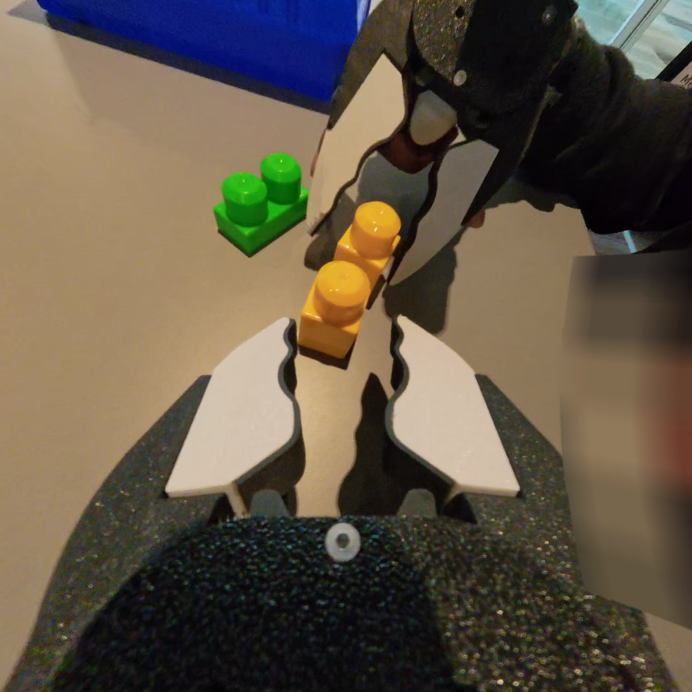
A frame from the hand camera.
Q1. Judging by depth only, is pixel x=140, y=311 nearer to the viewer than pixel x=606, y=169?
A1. yes

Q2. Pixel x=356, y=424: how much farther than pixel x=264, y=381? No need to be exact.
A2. about 8 cm

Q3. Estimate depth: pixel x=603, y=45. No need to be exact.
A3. about 25 cm

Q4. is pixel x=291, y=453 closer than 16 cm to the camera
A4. yes

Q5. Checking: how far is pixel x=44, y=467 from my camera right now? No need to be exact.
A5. about 13 cm

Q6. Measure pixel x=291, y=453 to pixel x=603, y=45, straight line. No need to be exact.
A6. about 40 cm

